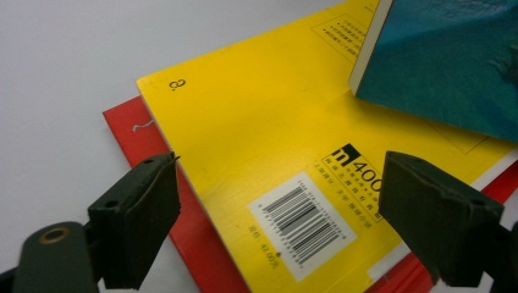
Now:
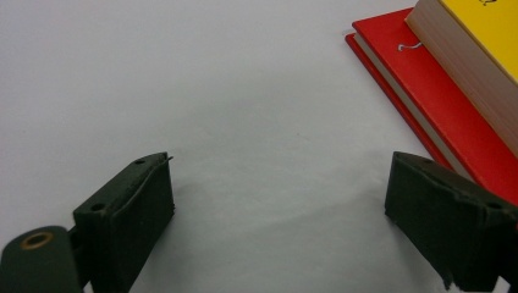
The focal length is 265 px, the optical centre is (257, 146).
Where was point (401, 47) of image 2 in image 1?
[135, 127]
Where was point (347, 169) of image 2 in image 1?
hidden
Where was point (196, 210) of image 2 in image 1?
out of view
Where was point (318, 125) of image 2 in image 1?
[67, 211]
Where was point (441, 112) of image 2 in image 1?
hidden
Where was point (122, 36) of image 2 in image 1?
out of view
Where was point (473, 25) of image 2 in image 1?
[158, 110]
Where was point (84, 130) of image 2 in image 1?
out of view
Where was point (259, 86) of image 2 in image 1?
[20, 186]
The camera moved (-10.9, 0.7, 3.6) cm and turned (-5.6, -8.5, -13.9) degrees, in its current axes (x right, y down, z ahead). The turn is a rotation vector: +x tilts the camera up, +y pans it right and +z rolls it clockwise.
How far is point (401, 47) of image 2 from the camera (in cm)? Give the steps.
Same point in image 1: (135, 127)
Lens distortion: small
Without the rotation = (135, 127) rotated by (5.6, 8.5, 13.9) degrees = (189, 79)
Shift in x = 189 − 401 = -212 px
Pixels from centre = 189 − 257 = -68 px
Depth = (focal length × move right − pixels from centre × move ahead) / shift = (265 × (-10.9) − (-68) × 3.6) / (-212) = (-2888.5 − (-244.8)) / (-212) = -2643.7 / (-212) = 12.5 cm
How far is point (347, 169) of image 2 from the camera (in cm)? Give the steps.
Same point in image 1: hidden, so can't triangulate
Depth ≈ 10.7 cm
